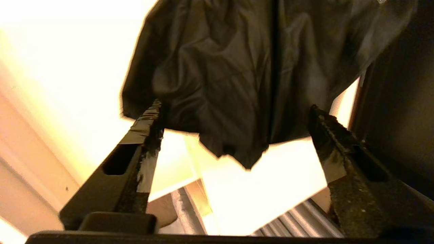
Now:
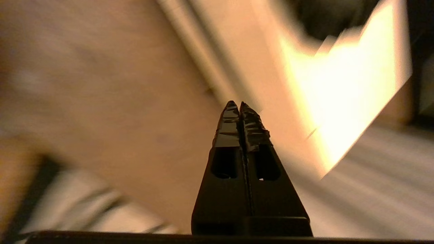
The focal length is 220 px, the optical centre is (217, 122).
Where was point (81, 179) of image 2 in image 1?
out of view
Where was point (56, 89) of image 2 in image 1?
out of view
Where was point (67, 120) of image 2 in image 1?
out of view
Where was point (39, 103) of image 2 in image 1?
out of view
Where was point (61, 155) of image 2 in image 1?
out of view
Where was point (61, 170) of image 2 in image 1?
out of view
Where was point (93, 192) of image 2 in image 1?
out of view
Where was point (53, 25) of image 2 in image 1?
out of view
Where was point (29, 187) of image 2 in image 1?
out of view
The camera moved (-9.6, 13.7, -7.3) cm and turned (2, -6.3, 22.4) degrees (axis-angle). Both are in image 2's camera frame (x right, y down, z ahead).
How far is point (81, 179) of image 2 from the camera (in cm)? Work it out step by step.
In image 1: out of view, so can't triangulate
Estimated depth ≈ 60.5 cm
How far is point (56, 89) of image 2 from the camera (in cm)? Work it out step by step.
In image 1: out of view, so can't triangulate
Estimated depth ≈ 53.3 cm
